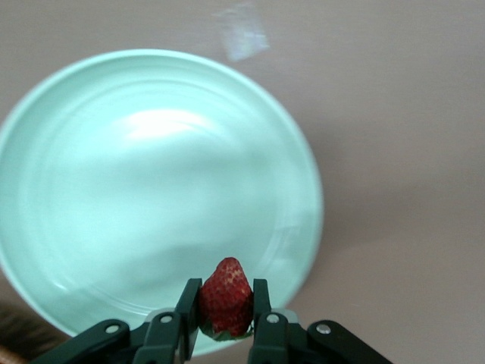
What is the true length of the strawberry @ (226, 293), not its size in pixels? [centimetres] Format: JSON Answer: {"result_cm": 3.6}
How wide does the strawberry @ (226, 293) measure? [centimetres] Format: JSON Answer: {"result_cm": 2.5}
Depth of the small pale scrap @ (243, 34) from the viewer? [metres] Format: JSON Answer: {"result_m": 0.184}
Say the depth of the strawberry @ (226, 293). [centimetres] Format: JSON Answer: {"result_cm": 13.2}
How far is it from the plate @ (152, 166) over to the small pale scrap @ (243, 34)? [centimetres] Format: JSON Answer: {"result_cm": 10.2}
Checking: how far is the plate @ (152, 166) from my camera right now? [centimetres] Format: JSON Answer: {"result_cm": 19.3}
